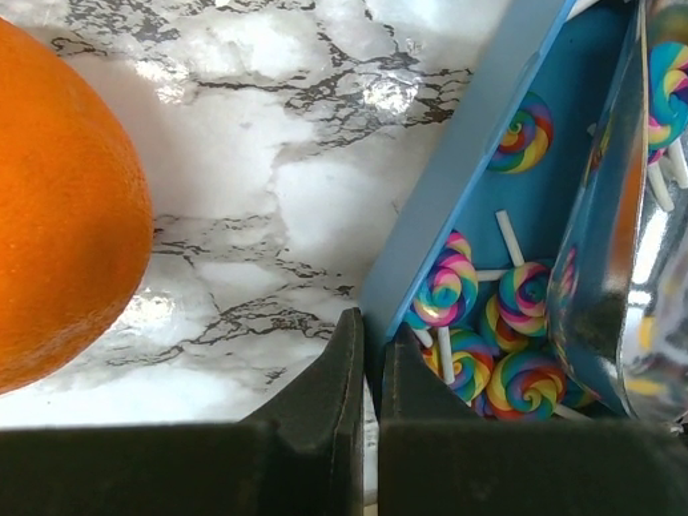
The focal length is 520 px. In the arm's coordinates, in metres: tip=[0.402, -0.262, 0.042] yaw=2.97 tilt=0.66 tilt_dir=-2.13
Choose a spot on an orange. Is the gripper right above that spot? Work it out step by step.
Orange: pixel (65, 201)
Going straight down, the gripper lands at: (371, 308)
Gap right in the picture: about -0.064 m
Gap up in the picture: about 0.046 m
Picture right, in the arm's axes = (cos(yaw), sin(yaw)) = (cos(2.97), sin(2.97)) = (-0.985, 0.171)
Picture up, in the arm's axes = (-sin(yaw), cos(yaw)) = (-0.171, -0.985)
Move = gap right * picture right + gap up * picture up = -0.064 * (-0.985, 0.171) + 0.046 * (-0.171, -0.985) = (0.055, -0.056) m
Goal = tip + move = (0.402, -0.262) + (0.055, -0.056) = (0.457, -0.318) m
Length of the move = sqrt(0.055^2 + (-0.056)^2) = 0.078 m
Lined up (within 0.02 m)? 0.078 >= 0.02, so no
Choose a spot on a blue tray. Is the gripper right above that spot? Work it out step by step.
Blue tray: pixel (562, 68)
Going straight down, the gripper lands at: (371, 308)
Gap right in the picture: about 0.057 m
Gap up in the picture: about 0.074 m
Picture right, in the arm's axes = (cos(yaw), sin(yaw)) = (cos(2.97), sin(2.97)) = (-0.985, 0.171)
Picture up, in the arm's axes = (-sin(yaw), cos(yaw)) = (-0.171, -0.985)
Move = gap right * picture right + gap up * picture up = 0.057 * (-0.985, 0.171) + 0.074 * (-0.171, -0.985) = (-0.069, -0.063) m
Goal = tip + move = (0.402, -0.262) + (-0.069, -0.063) = (0.333, -0.325) m
Length of the move = sqrt((-0.069)^2 + (-0.063)^2) = 0.093 m
Lined up (within 0.02 m)? 0.093 >= 0.02, so no
